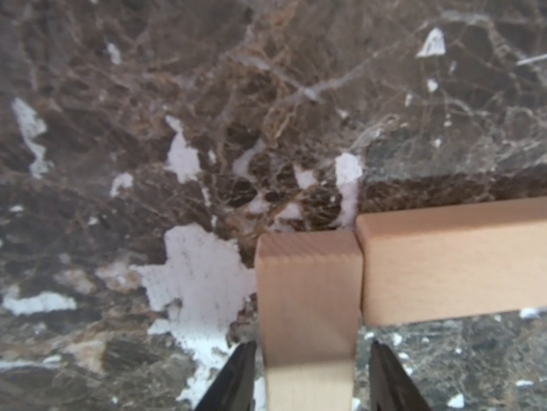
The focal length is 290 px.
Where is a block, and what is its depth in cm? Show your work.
Location: (508, 255)
Endpoints: (513, 200), (523, 308)
Apparent size = sqrt((523 - 513)^2 + (308 - 200)^2) = 108 px
True size ≈ 3.3 cm
Depth = focal length * true size / apparent size = 290 * 3.3 / 108 = 8.9 cm
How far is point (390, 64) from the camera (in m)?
0.07
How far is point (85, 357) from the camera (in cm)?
10.0
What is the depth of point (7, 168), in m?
0.07
